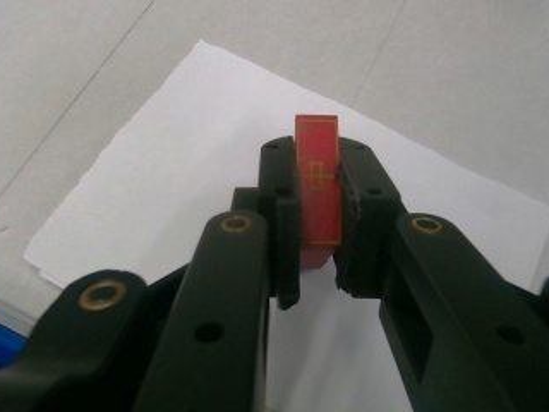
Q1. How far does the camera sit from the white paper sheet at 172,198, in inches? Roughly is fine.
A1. It's about 5 inches away.

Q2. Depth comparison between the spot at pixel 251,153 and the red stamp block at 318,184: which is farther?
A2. That would be the spot at pixel 251,153.

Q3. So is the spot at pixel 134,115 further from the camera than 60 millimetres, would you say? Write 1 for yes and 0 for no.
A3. 1

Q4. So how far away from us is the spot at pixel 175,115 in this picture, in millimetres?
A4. 138 millimetres or so.

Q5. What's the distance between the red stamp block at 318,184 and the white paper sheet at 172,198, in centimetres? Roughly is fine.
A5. Around 5 centimetres.

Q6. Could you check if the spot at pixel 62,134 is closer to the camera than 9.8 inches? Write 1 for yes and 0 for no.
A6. 1

